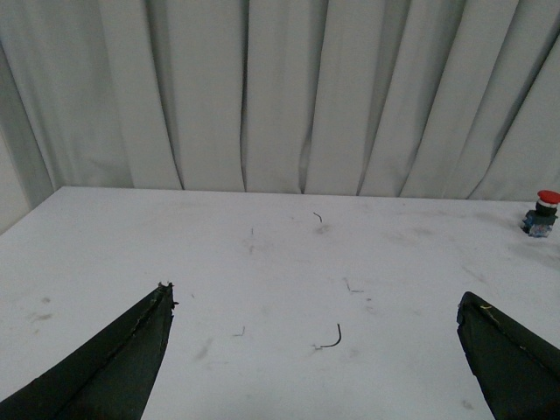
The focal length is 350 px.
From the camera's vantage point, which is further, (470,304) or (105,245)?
(105,245)

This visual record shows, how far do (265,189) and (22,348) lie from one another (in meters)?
0.45

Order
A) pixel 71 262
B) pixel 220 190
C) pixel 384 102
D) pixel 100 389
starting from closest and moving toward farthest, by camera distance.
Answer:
pixel 100 389 < pixel 71 262 < pixel 384 102 < pixel 220 190

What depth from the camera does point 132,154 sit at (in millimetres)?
635

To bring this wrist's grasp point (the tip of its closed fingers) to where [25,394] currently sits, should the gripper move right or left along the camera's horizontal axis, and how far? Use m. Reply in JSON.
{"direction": "left", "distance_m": 0.054}

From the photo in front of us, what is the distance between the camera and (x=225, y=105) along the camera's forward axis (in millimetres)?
583

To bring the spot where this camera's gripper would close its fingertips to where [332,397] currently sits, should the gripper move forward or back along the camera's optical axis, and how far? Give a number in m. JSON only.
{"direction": "forward", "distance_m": 0.239}

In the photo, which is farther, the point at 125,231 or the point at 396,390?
the point at 125,231

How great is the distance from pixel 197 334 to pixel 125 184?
0.41 m

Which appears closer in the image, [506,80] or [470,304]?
[470,304]

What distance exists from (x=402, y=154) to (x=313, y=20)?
11.09 inches

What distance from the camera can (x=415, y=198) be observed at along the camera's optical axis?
0.71 m

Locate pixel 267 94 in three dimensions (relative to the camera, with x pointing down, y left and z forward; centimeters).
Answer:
(-19.7, 2.2, 57.5)

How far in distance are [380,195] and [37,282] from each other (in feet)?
1.96

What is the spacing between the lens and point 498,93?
0.57m

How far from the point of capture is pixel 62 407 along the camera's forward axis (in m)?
0.06

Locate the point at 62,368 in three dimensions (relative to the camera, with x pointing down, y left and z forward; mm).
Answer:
(30, 42, 66)

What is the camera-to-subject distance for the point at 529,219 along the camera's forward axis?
59.9cm

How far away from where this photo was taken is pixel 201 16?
19.91 inches

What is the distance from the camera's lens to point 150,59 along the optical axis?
0.54 meters

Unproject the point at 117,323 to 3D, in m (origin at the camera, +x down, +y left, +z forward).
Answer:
(0.025, 0.038, 0.080)

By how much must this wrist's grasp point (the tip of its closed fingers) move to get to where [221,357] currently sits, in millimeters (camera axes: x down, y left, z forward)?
(132, 72, 272)

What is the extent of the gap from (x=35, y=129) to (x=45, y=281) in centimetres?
30.0

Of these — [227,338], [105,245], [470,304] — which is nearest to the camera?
[470,304]

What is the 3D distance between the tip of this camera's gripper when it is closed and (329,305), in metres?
0.36

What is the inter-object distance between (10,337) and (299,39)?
539 millimetres

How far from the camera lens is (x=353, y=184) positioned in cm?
68.3
